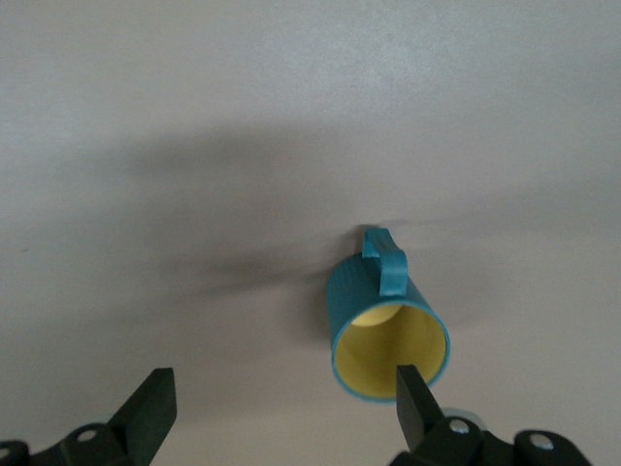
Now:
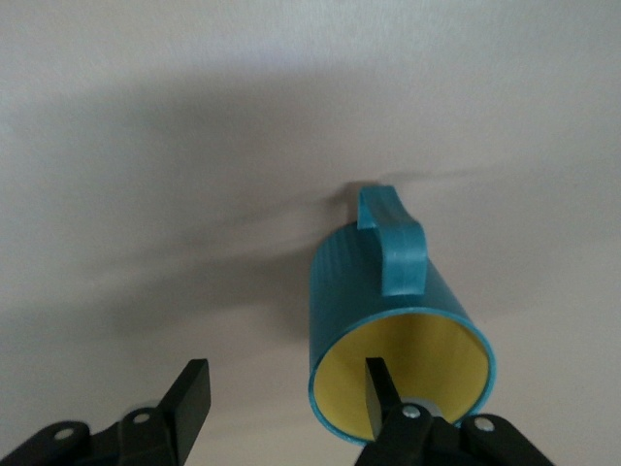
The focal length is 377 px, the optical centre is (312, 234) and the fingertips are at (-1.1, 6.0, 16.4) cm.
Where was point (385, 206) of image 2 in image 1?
[382, 240]
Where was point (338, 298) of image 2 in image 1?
[351, 299]
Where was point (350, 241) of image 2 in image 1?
[358, 265]
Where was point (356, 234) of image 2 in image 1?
[361, 260]
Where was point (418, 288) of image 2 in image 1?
[402, 292]
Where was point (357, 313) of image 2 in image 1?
[363, 305]
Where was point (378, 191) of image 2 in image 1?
[378, 231]
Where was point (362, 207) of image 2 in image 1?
[366, 242]
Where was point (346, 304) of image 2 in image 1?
[357, 301]
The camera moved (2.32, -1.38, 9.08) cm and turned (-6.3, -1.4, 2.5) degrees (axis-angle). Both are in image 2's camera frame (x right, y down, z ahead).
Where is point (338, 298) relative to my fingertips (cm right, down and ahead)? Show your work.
Match in image 1: (351, 299)
Lens distortion: small
With the camera's turn undone = (351, 299) rotated by (6.3, 1.4, -2.5) degrees = (362, 255)
Shift in y = 255 - 298 = -43 px
Pixels from centre = 255 - 234 = 21 px
Depth = (focal length × move down - pixels from centre × move ahead) / shift = (377 × (-1.38) - 21 × 9.08) / (-43) = (-520.26 - 190.68) / (-43) = -710.94 / (-43) = 16.5 cm
Right of the camera = (x - centre x) × depth / focal length = (338 - 312) × 16.5 / 377 = 1.1 cm
Down from the camera = (y - centre y) × depth / focal length = (298 - 234) × 16.5 / 377 = 2.8 cm
Offset = (right, down, depth) - fingertips = (1.1, 2.8, 16.5) - (-1.1, 6.0, 16.4) = (2.2, -3.2, 0.1) cm
Between the fingers? no
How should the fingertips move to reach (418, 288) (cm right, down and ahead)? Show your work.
Match in image 1: (402, 292)
Lens distortion: small
With the camera's turn undone = (402, 292) rotated by (6.3, 1.4, -2.5) degrees = (412, 246)
Shift in y = 246 - 288 = -42 px
Pixels from centre = 246 - 234 = 12 px
Depth = (focal length × move down - pixels from centre × move ahead) / shift = (377 × (-1.38) - 12 × 9.08) / (-42) = (-520.26 - 108.96) / (-42) = -629.22 / (-42) = 15.0 cm
Right of the camera = (x - centre x) × depth / focal length = (418 - 312) × 15.0 / 377 = 4.2 cm
Down from the camera = (y - centre y) × depth / focal length = (288 - 234) × 15.0 / 377 = 2.1 cm
Offset = (right, down, depth) - fingertips = (4.2, 2.1, 15.0) - (-1.1, 6.0, 16.4) = (5.3, -3.9, -1.4) cm
Between the fingers? no
